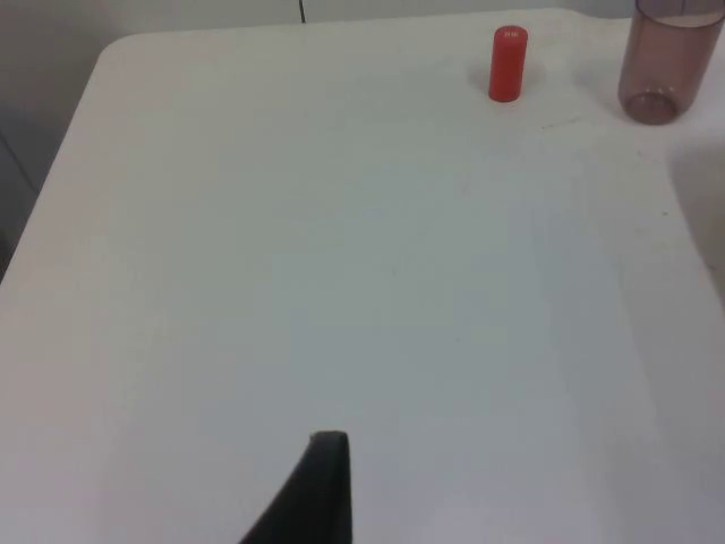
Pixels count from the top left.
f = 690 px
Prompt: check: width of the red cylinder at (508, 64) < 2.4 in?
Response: yes

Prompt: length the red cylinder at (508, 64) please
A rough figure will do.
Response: 3 in

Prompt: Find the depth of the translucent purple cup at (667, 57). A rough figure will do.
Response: 22 in

